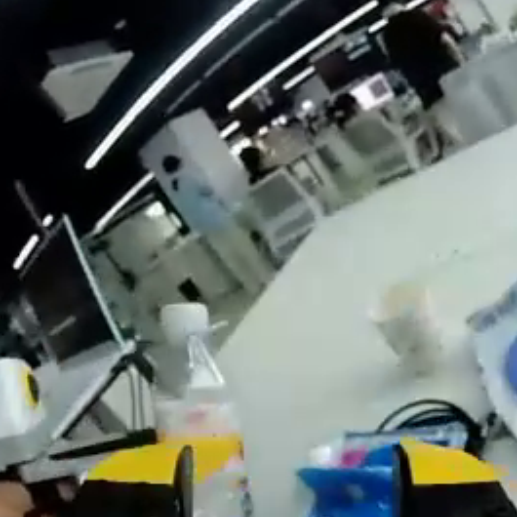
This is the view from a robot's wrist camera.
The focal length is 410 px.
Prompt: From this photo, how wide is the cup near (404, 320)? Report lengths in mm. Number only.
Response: 54

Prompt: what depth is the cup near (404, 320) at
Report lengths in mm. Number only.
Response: 374

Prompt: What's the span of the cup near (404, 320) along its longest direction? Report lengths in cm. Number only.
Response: 9.5

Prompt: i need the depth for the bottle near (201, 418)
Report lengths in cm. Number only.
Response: 23.0

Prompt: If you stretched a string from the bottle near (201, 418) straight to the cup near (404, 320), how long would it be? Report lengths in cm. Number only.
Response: 22.0

